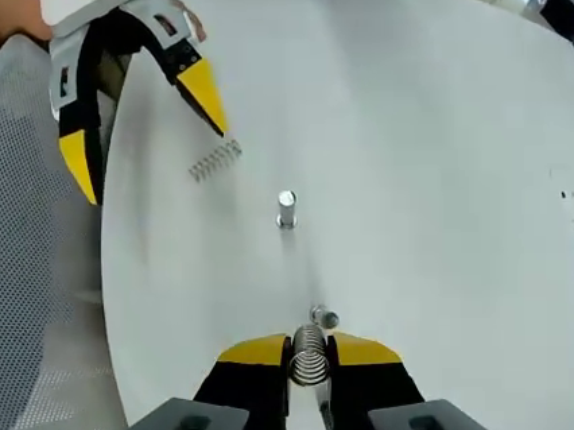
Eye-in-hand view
A string stretched from point (392,101) to point (252,108) would measure 15.9 centimetres.
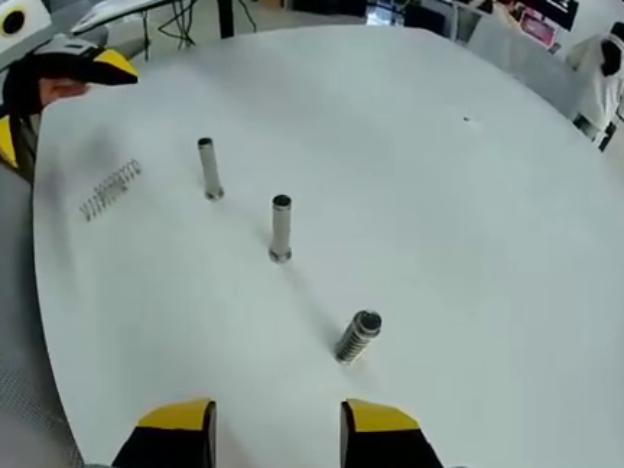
A string stretched from point (77,445) to point (213,28) would measure 368.0 centimetres.
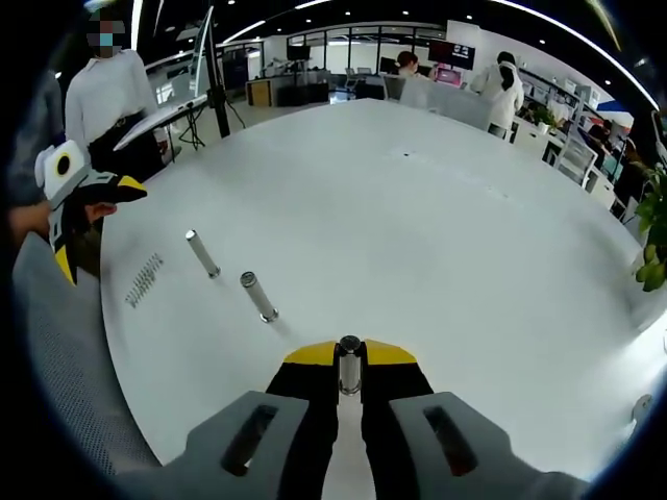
A string stretched from point (186,394) to point (474,109) would measure 121.4 centimetres.
